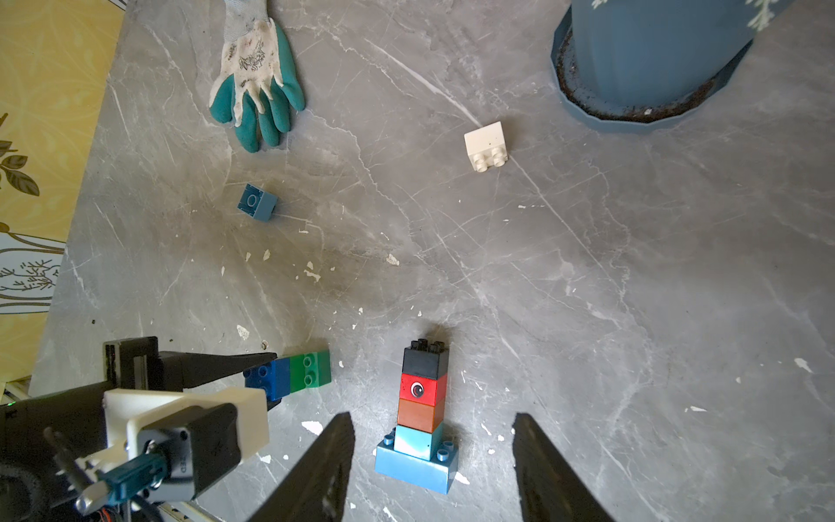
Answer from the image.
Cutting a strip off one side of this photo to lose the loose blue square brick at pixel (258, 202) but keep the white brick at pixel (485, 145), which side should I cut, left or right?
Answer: Left
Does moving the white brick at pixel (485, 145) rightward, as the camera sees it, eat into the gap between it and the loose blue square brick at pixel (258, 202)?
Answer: No
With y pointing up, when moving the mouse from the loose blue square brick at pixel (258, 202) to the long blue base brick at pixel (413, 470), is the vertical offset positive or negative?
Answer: Negative
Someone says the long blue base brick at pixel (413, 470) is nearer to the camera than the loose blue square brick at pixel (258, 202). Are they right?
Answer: Yes
